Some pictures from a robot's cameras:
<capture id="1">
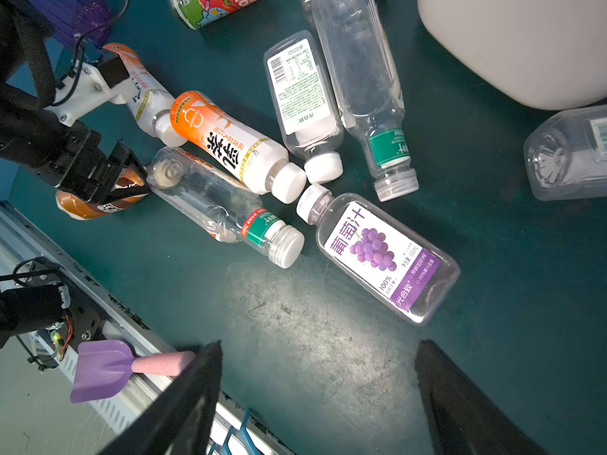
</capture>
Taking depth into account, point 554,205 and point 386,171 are fifteen centimetres apart.
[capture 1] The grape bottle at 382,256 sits twenty-three centimetres from the camera.
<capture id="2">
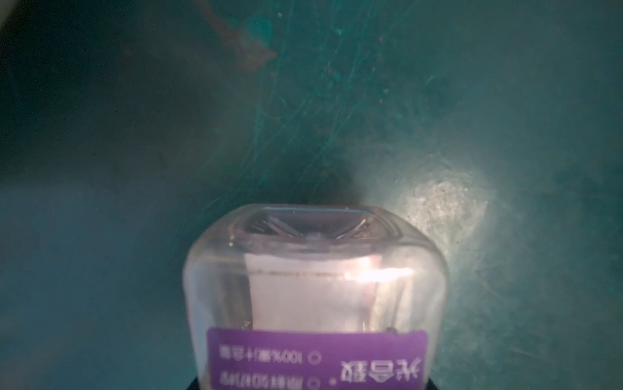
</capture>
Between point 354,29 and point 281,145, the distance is five centimetres.
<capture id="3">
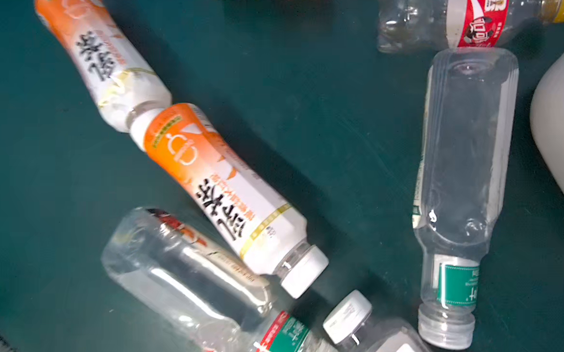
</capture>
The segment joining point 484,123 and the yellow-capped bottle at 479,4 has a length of nine centimetres.
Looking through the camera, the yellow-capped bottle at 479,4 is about twenty-four centimetres away.
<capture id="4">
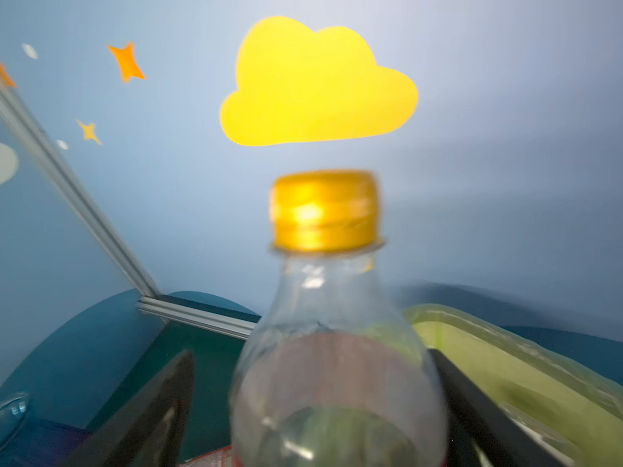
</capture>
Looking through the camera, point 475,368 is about thirty-four centimetres away.
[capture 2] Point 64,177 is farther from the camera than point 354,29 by two centimetres.
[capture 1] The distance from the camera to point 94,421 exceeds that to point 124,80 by eleven centimetres.
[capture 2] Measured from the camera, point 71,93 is nine centimetres away.
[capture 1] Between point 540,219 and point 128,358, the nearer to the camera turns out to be point 540,219.
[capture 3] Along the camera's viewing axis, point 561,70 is twenty-one centimetres out.
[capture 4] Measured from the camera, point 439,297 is forty-two centimetres away.
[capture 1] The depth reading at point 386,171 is twenty-three centimetres.
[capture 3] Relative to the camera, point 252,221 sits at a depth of twenty-five centimetres.
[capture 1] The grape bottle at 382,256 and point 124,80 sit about thirty-four centimetres from each other.
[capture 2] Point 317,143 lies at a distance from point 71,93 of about eleven centimetres.
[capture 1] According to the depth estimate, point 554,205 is twenty-two centimetres from the camera.
